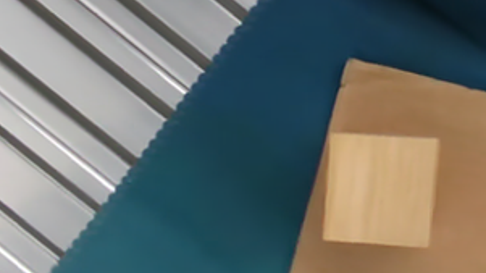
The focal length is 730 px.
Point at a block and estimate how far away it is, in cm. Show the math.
Location: (383, 167)
Edges: (327, 187), (435, 193)
Span in pixels = √((435 - 327)² + (193 - 187)²) = 108 px
Actual span ≈ 6.0 cm
Distance = focal length × actual span / span in pixels = 730 × 6.0 / 108 = 40.6 cm
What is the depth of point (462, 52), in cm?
45.6
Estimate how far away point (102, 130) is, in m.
0.477
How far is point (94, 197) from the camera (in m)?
0.480
